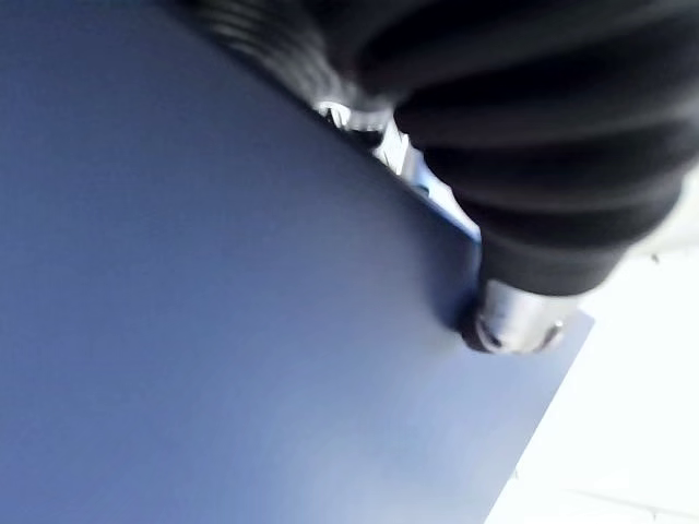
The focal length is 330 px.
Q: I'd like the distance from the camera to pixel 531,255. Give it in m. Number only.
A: 0.064
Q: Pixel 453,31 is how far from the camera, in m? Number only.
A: 0.040
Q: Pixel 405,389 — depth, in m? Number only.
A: 0.103
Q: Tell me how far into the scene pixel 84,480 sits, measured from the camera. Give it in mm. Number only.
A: 77
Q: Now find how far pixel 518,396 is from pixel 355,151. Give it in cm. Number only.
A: 12.7
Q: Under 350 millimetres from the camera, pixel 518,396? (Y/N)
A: Y.
